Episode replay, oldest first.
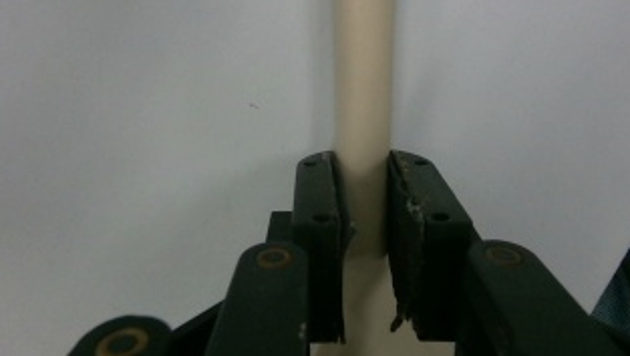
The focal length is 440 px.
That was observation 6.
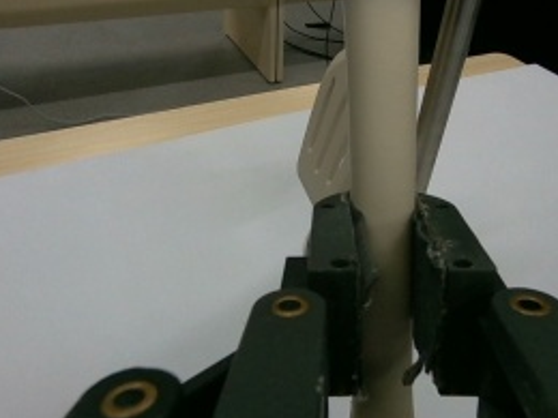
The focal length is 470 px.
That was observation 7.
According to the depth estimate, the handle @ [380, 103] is 3.4 in from the camera.
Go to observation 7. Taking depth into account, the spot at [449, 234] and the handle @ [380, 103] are 1.1 in apart.
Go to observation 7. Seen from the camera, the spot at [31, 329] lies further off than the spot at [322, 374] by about 10.6 in.
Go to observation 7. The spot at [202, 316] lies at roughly 13.2 in from the camera.
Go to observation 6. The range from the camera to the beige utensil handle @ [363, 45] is 3.5 in.
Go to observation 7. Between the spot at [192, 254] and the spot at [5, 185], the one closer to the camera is the spot at [192, 254].
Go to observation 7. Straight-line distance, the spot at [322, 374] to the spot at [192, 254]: 12.8 in.
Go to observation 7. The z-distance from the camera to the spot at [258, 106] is 22.8 in.
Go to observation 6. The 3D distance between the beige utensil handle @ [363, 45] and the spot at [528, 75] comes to 2.0 in.
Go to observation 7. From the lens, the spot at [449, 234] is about 3.4 in away.
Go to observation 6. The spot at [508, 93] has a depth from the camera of 4.4 in.
